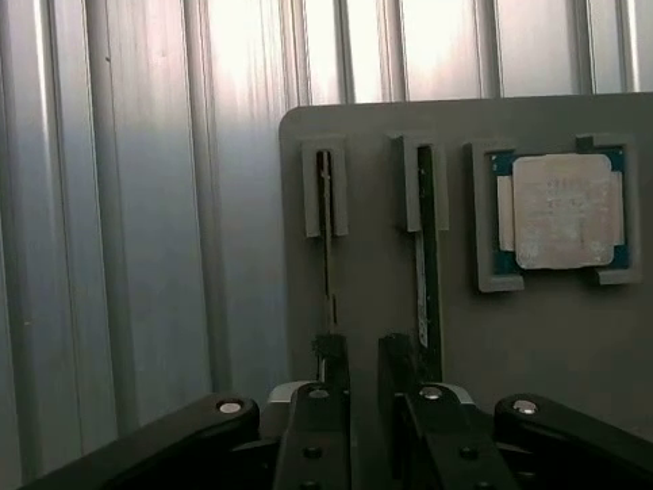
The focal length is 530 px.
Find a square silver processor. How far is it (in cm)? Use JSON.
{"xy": [560, 202], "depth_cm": 20.0}
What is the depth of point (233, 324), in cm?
21.5
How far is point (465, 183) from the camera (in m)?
0.211
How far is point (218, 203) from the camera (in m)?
0.217
